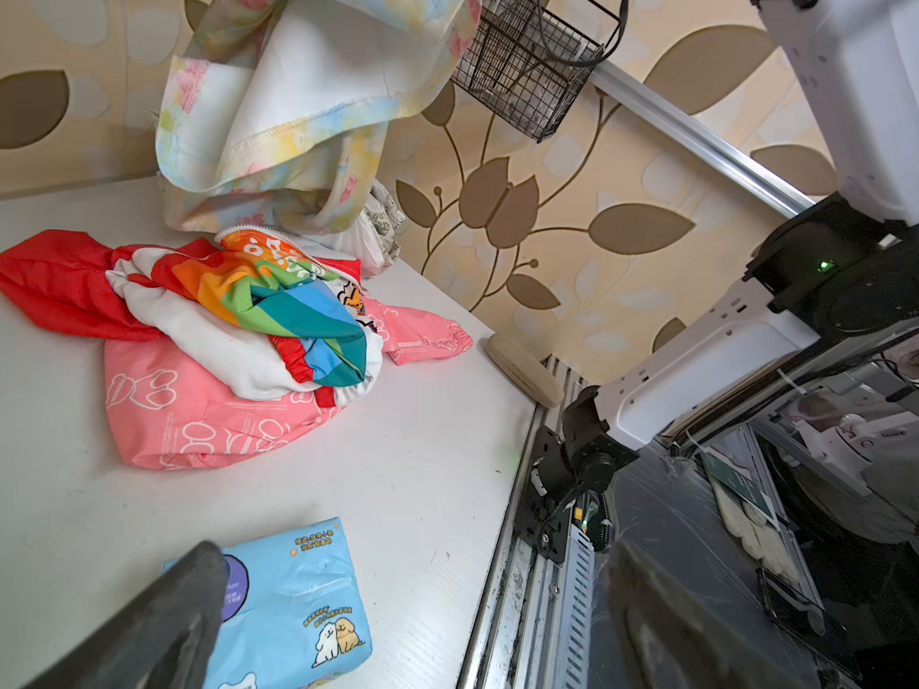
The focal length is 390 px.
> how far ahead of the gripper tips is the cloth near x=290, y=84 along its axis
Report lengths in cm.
About 34.5 centimetres along the axis.
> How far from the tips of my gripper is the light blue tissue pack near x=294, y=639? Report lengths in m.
My estimate: 0.235 metres.
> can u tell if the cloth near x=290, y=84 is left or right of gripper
Left, as far as I can tell.
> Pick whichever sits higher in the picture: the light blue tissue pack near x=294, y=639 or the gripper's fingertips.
The gripper's fingertips are higher in the picture.
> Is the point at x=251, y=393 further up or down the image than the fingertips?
The point at x=251, y=393 is further up in the image.
